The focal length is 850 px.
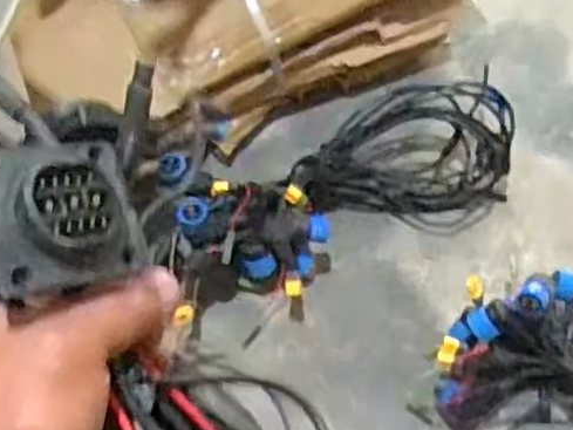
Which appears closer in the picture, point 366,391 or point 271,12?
point 366,391

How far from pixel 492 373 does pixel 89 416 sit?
1.965 ft

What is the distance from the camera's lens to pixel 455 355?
0.81 meters

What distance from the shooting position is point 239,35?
94.7 centimetres

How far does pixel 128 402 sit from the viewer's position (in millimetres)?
310

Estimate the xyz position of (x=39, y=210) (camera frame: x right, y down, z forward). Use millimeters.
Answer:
(-80, -2, 278)

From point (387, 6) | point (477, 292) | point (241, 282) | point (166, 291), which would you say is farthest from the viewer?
point (387, 6)

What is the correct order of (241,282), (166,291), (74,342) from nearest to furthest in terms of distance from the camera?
(74,342) < (166,291) < (241,282)

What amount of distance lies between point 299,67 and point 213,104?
0.12 metres

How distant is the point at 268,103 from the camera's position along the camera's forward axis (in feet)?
3.31

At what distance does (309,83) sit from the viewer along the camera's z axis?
102.4 centimetres

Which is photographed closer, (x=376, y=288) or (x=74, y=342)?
(x=74, y=342)

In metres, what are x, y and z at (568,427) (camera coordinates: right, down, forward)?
(0.278, 0.209, 0.824)

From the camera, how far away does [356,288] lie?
0.93 metres

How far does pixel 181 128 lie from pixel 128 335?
67.1 centimetres

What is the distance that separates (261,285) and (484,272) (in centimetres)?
24.9

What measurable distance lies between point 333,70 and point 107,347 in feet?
2.56

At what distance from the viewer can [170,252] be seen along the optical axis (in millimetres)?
901

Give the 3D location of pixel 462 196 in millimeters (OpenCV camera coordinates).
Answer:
(201, -21, 960)

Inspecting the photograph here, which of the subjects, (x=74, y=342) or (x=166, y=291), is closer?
(x=74, y=342)

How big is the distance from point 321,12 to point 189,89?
183 millimetres

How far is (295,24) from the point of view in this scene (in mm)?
984

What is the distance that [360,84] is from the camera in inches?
41.50
